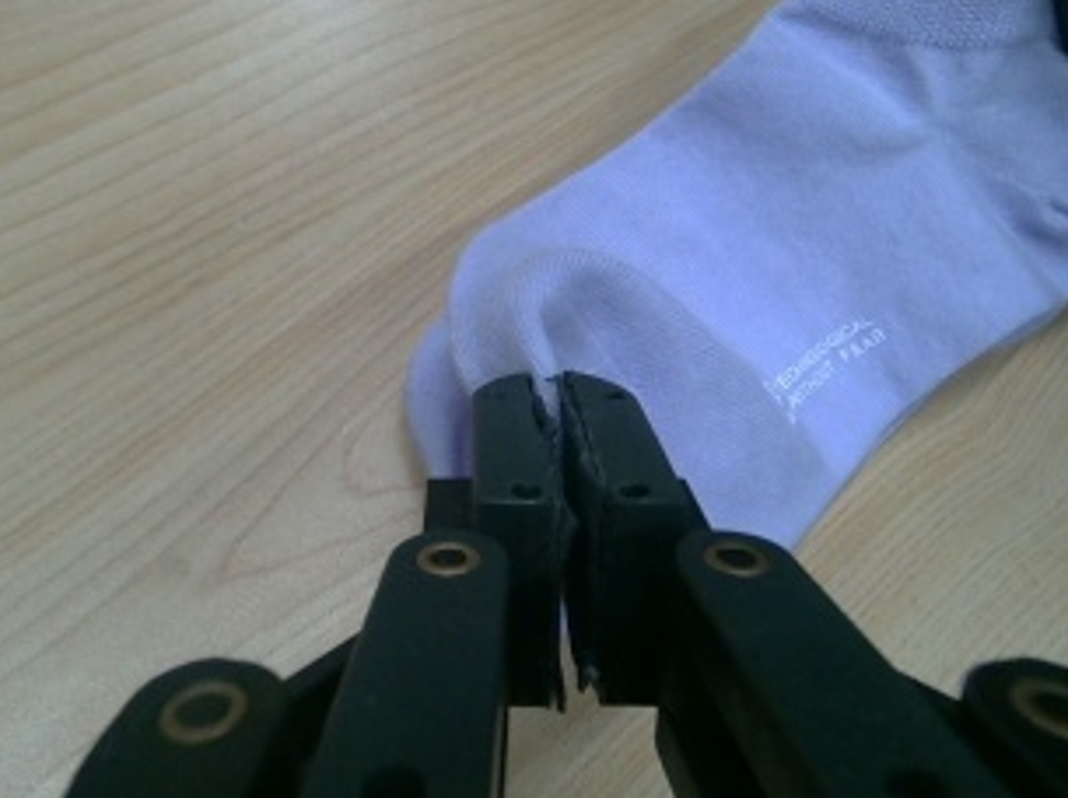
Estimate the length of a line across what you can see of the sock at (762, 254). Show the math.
Real size: about 8.3 cm
Edges: (651, 124), (901, 417)
Apparent size = sqrt((901 - 651)^2 + (417 - 124)^2) = 385 px
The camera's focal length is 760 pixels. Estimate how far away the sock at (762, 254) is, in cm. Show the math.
Depth = focal length * real size / apparent size = 760 * 8.3 / 385 = 16.4 cm
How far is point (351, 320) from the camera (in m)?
0.16
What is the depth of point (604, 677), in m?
0.08
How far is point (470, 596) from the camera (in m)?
0.07
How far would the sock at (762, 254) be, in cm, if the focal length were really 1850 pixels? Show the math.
Depth = focal length * real size / apparent size = 1850 * 8.3 / 385 = 39.9 cm
